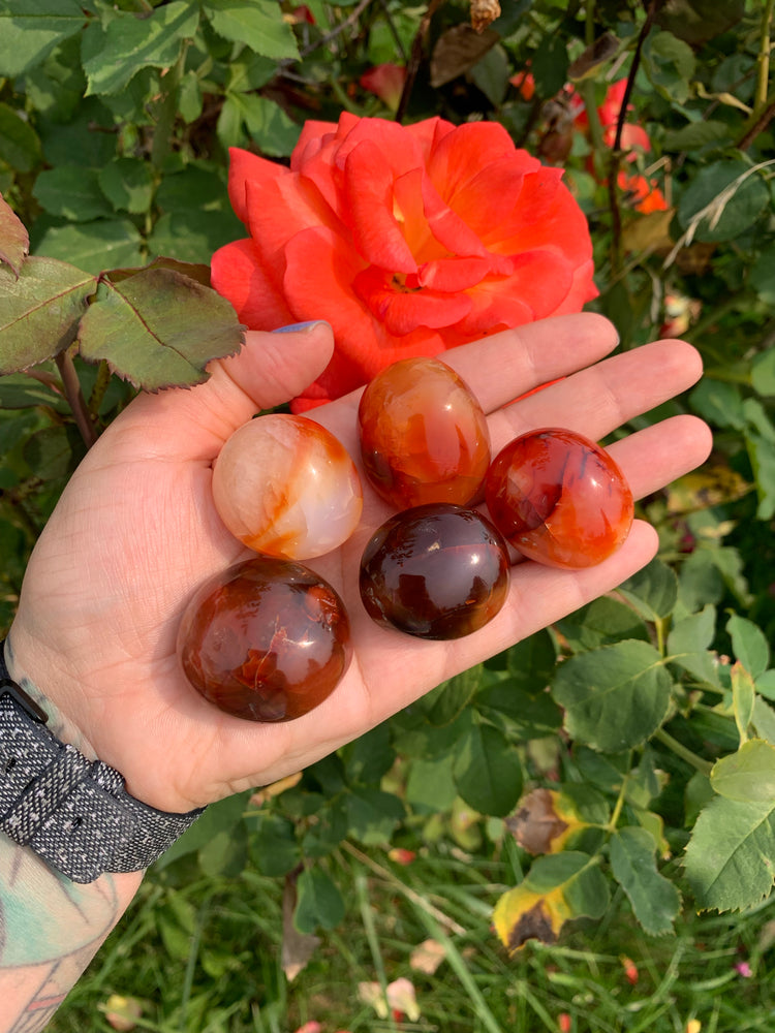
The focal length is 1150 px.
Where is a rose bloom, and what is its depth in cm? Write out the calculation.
Position in the image: (401, 243)
Opposite edges: (215, 255), (587, 233)
Size in pixels = sqrt((587 - 215)**2 + (255 - 233)**2) = 373 px
True size ~ 9.2 cm
Depth = focal length * true size / size in pixels = 1150 * 9.2 / 373 = 28.4 cm
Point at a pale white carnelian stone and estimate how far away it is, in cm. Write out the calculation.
Position in the image: (287, 487)
Opposite edges: (226, 441), (349, 534)
Size in pixels = sqrt((349 - 226)**2 + (534 - 441)**2) = 154 px
True size ~ 3.8 cm
Depth = focal length * true size / size in pixels = 1150 * 3.8 / 154 = 28.4 cm
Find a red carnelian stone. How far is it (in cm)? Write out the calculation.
Position in the image: (265, 640)
Opposite edges: (178, 647), (349, 632)
Size in pixels = sqrt((349 - 178)**2 + (647 - 632)**2) = 172 px
True size ~ 4.0 cm
Depth = focal length * true size / size in pixels = 1150 * 4.0 / 172 = 26.7 cm
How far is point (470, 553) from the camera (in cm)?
27.7
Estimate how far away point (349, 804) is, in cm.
34.9
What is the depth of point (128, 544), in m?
0.283
